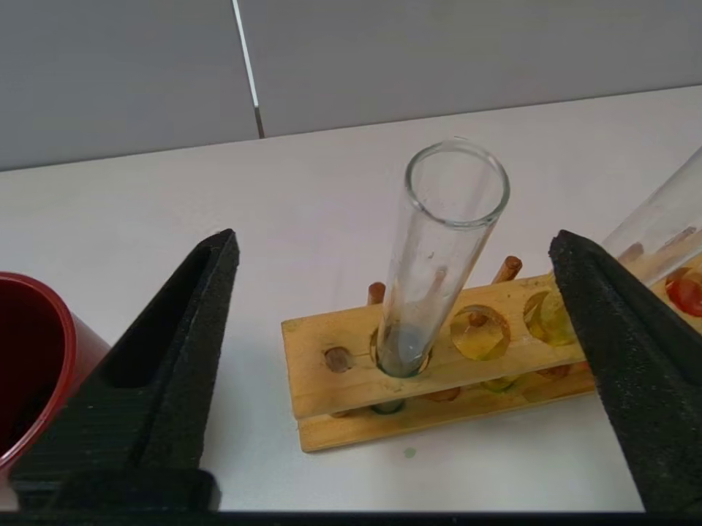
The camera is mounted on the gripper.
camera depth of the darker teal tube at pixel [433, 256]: 10 centimetres
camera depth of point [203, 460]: 23 centimetres
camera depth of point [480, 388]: 24 centimetres
